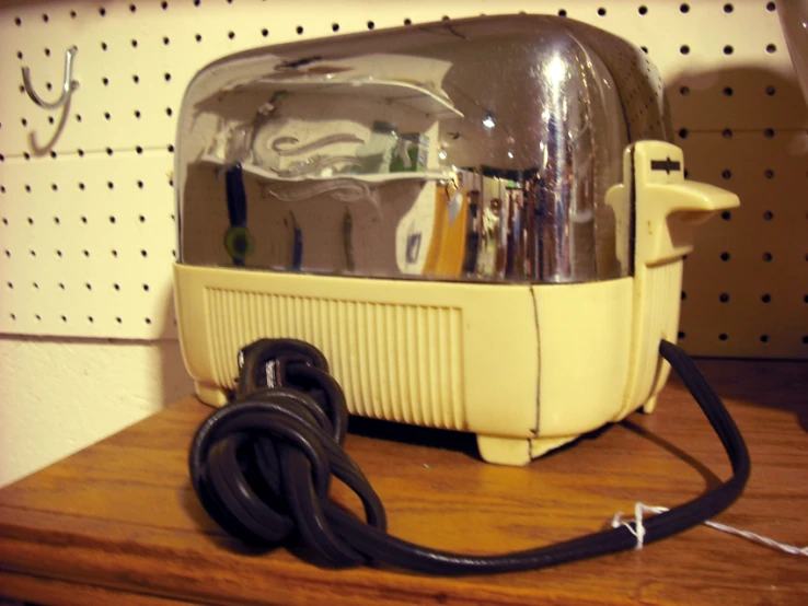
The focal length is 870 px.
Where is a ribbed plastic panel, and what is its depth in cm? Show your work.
Location: (355, 349)
Edge pixels: (206, 305), (462, 382)
Size in the image = √((462 - 206)² + (382 - 305)²) = 267 px
Actual size ≈ 13.2 cm
Depth = focal length × actual size / size in the image = 870 × 13.2 / 267 = 43.0 cm
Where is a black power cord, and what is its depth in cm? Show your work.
Location: (303, 457)
Edge pixels: (189, 457), (733, 501)
Size in the image = √((733 - 189)² + (501 - 457)²) = 546 px
Actual size ≈ 21.3 cm
Depth = focal length × actual size / size in the image = 870 × 21.3 / 546 = 33.9 cm
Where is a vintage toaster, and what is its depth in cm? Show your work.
Location: (441, 224)
Edge pixels: (179, 189), (682, 255)
Size in the image = √((682 - 179)² + (255 - 189)²) = 507 px
Actual size ≈ 24.0 cm
Depth = focal length × actual size / size in the image = 870 × 24.0 / 507 = 41.2 cm
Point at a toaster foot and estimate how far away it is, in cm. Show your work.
Location: (504, 450)
Edge pixels: (477, 445), (530, 454)
Size in the image = √((530 - 477)² + (454 - 445)²) = 54 px
Actual size ≈ 2.6 cm
Depth = focal length × actual size / size in the image = 870 × 2.6 / 54 = 41.9 cm
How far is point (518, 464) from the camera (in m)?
0.42
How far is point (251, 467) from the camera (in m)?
0.35
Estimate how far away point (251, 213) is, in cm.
45.3
